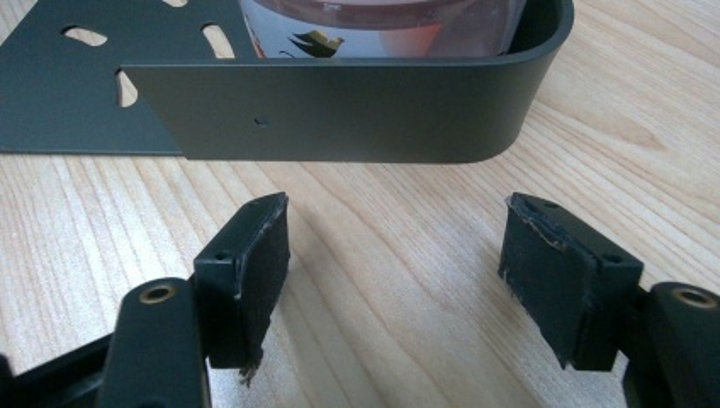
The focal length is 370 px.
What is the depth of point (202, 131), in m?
0.116
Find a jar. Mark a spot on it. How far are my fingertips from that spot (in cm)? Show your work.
Where the fingertips would meet: at (388, 225), depth ≈ 11.2 cm
Jar: at (301, 29), depth ≈ 9.3 cm
Ahead = object depth − fingertip depth = 9.3 − 11.2 = -1.9 cm
Right of the fingertips ≈ -2.3 cm
Down from the fingertips ≈ -5.0 cm
Total distance = √(ahead² + right² + down²) = √((-1.9)² + (-2.3)² + (-5.0)²) = 5.8 cm
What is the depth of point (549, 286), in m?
0.074
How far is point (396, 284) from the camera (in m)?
0.105
